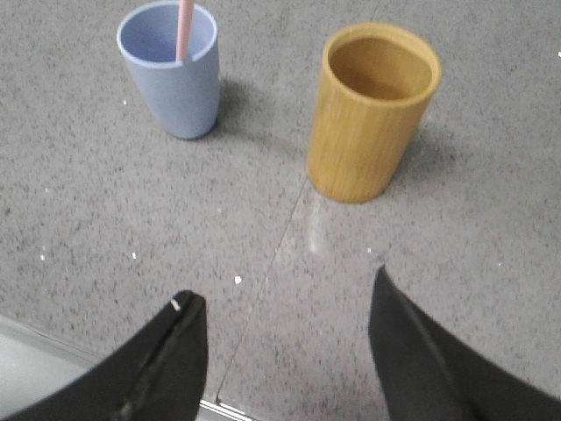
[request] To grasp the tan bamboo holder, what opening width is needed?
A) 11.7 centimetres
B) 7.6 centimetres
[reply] B)
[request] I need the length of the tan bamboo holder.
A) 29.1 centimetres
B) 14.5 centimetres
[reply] B)
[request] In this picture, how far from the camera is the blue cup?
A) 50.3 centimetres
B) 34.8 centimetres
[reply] B)
